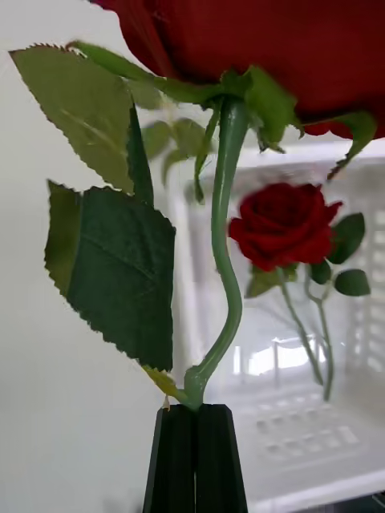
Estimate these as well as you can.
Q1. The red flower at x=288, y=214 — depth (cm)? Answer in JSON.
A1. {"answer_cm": 33.6}

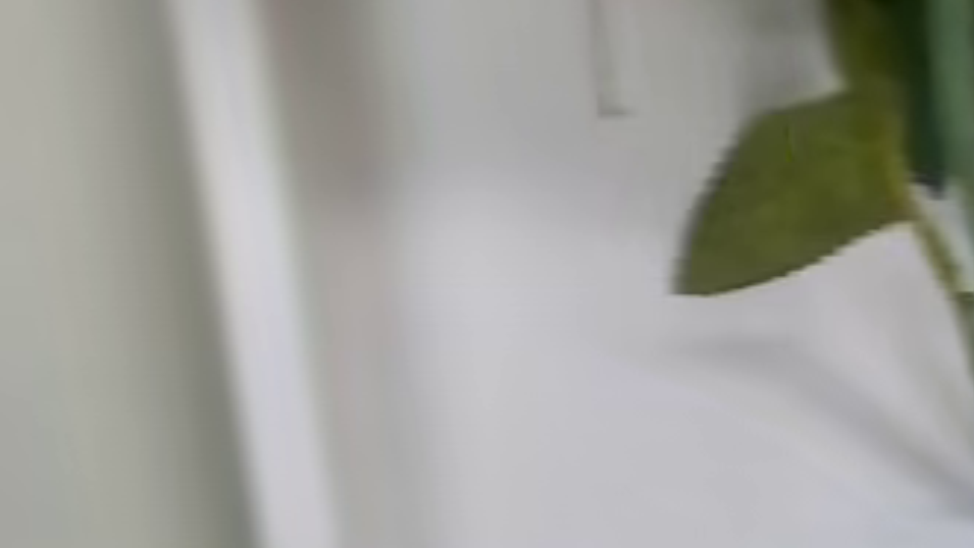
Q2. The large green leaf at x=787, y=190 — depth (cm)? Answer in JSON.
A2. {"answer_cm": 22.2}

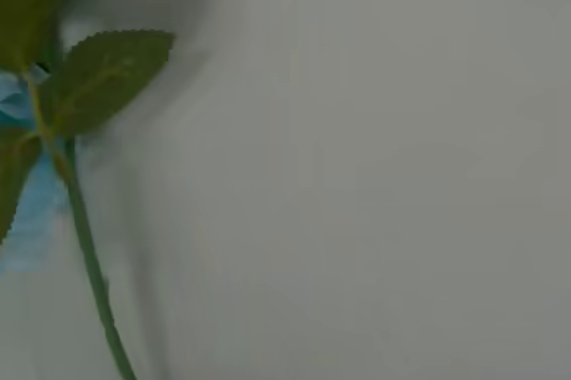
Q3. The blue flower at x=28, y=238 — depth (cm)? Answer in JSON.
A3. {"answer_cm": 26.3}

